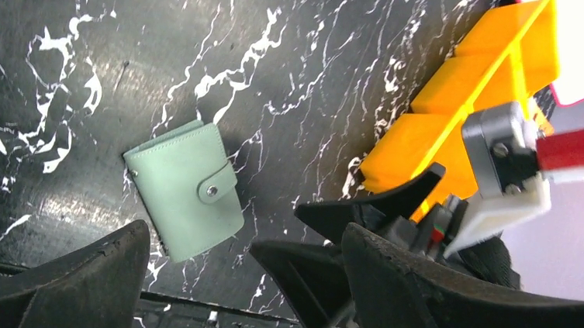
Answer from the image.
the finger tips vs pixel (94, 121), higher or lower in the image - lower
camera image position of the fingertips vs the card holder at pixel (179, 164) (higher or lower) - lower
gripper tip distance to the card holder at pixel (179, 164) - 138 millimeters
